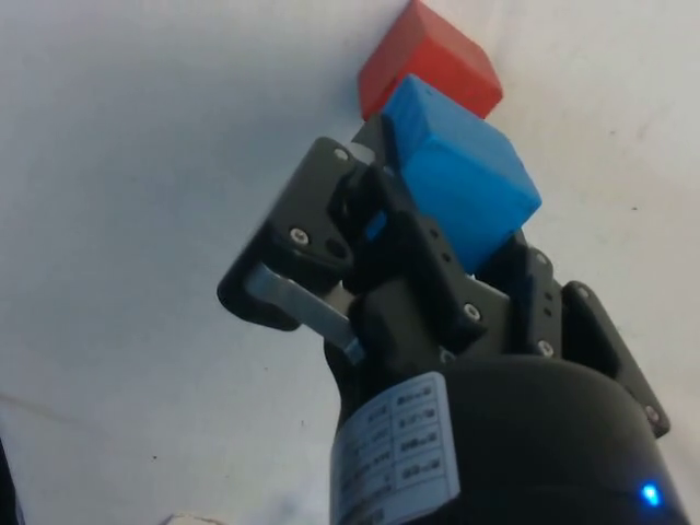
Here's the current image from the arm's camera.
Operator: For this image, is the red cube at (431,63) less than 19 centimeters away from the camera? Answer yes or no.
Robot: no
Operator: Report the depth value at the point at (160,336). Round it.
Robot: roughly 47 centimeters
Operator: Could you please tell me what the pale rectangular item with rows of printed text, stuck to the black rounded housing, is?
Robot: A printed label or sticker
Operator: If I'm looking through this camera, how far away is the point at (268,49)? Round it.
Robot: roughly 35 centimeters
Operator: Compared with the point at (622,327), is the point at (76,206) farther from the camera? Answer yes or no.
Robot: no
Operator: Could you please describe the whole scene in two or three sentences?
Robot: A black robotic gripper with jointed fingers is holding a blue block above a pale, whitish surface. A red block sits just beyond the blue one, near the top of the view. The gripper has a printed white label and a small glowing blue light on its body.
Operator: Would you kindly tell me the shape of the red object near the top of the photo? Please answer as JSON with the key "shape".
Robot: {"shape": "cube"}
